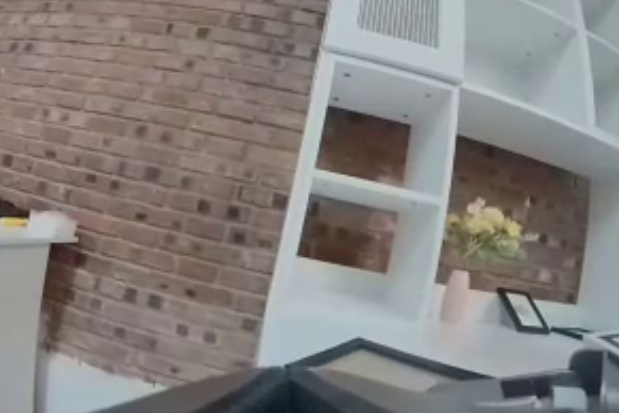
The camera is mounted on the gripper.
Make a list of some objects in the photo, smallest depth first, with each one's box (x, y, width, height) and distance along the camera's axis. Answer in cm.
1. white desk: [257, 294, 326, 83]; 52.0 cm
2. pink vase: [440, 268, 30, 56]; 67.5 cm
3. small potted plant: [440, 198, 81, 123]; 67.9 cm

